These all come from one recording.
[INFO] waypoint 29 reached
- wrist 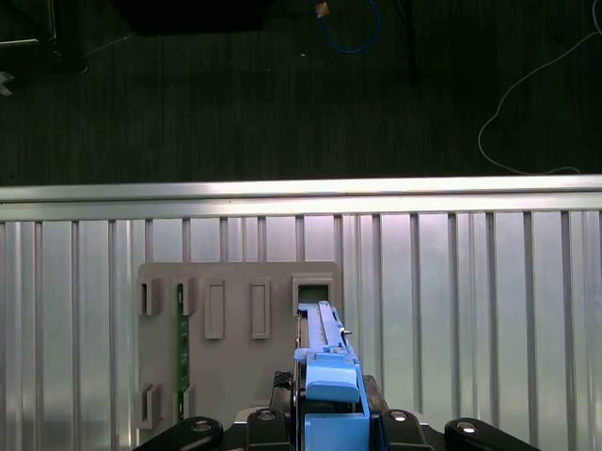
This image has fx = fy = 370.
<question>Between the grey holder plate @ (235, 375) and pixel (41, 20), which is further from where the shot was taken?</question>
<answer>Pixel (41, 20).</answer>
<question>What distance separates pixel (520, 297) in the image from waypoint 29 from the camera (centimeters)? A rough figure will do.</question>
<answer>39 cm.</answer>
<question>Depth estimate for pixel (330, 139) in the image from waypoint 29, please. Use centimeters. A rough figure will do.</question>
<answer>121 cm.</answer>
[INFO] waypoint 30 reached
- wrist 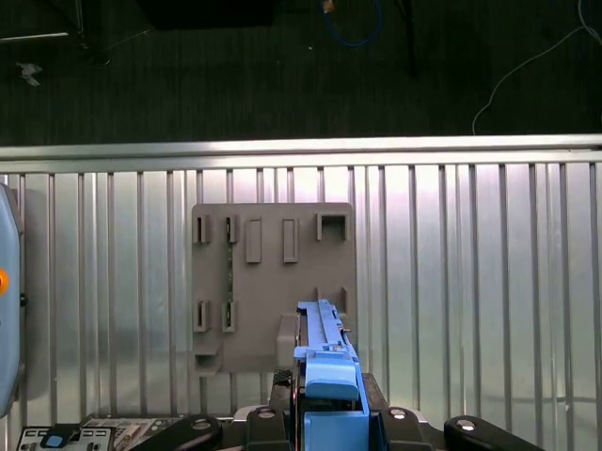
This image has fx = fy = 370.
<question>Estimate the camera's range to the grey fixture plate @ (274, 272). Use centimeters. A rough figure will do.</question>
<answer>47 cm.</answer>
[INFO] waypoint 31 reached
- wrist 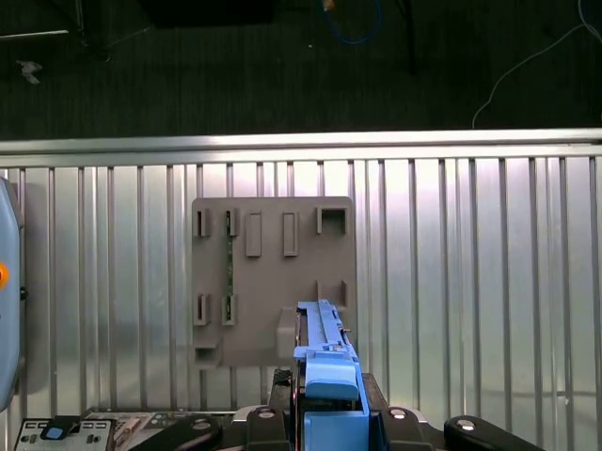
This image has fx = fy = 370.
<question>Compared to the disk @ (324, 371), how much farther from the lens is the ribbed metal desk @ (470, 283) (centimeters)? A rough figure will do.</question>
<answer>36 cm.</answer>
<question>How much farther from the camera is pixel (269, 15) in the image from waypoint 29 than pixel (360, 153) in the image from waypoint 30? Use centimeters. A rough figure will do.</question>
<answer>73 cm.</answer>
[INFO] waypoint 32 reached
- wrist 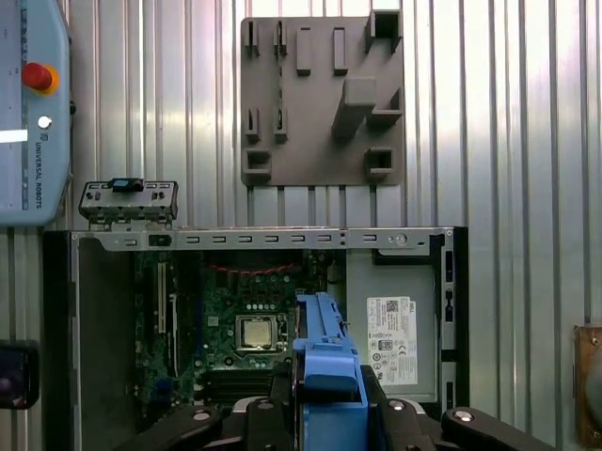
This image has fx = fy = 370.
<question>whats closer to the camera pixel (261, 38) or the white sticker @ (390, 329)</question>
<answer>The white sticker @ (390, 329).</answer>
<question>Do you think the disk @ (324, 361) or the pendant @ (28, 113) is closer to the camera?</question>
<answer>The disk.</answer>
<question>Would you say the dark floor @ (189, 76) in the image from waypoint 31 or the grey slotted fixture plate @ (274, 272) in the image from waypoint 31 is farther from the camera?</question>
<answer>The dark floor.</answer>
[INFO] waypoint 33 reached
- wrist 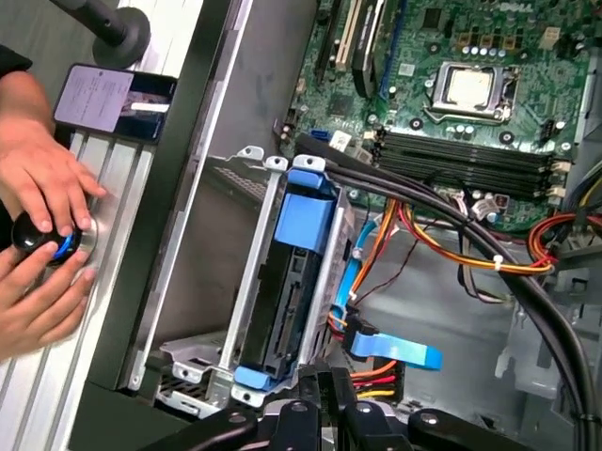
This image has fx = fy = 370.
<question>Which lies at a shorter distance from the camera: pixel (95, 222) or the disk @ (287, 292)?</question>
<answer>The disk @ (287, 292).</answer>
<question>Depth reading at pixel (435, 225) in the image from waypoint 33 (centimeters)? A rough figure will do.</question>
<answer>33 cm.</answer>
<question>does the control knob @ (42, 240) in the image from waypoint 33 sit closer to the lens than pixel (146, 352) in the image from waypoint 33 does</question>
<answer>Nope.</answer>
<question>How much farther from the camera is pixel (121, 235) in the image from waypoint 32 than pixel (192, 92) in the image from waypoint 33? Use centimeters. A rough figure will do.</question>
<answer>11 cm.</answer>
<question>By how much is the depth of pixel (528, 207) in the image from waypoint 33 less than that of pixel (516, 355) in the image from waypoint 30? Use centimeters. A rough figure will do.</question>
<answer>19 cm.</answer>
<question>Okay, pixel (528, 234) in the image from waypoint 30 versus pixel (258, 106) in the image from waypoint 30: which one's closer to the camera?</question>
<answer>Pixel (528, 234) in the image from waypoint 30.</answer>
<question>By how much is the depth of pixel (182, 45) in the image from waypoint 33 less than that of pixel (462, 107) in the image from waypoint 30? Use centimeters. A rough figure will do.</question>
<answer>86 cm.</answer>
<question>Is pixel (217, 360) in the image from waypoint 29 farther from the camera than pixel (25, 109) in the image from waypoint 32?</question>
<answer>Nope.</answer>
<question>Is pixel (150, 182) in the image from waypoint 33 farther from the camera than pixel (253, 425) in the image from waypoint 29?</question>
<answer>Yep.</answer>
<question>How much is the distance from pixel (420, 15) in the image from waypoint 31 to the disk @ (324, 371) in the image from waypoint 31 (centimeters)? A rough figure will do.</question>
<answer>148 cm.</answer>
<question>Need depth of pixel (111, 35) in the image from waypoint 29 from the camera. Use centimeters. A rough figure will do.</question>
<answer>121 cm.</answer>
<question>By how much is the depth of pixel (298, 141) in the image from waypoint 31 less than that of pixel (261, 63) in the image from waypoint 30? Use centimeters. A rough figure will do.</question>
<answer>82 cm.</answer>
